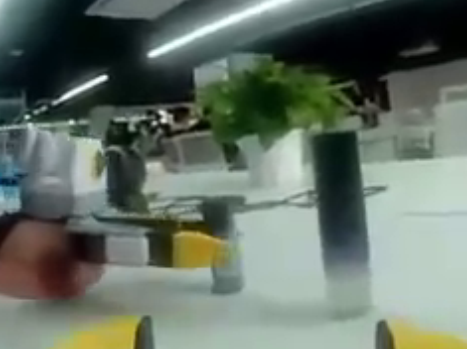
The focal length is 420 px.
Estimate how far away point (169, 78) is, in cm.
523.5
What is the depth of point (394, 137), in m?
4.041
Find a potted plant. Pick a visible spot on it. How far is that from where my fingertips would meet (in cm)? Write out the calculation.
Where the fingertips would meet: pixel (315, 295), depth ≈ 12.8 cm
Potted plant: pixel (257, 110), depth ≈ 95.5 cm
Forward = object depth − fingertip depth = 95.5 − 12.8 = 82.7 cm
Right of the fingertips ≈ -6.4 cm
Down from the fingertips ≈ -8.7 cm
Straight-line distance = √(forward² + right² + down²) = √(82.7² + (-6.4)² + (-8.7)²) = 83.4 cm
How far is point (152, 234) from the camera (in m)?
0.295
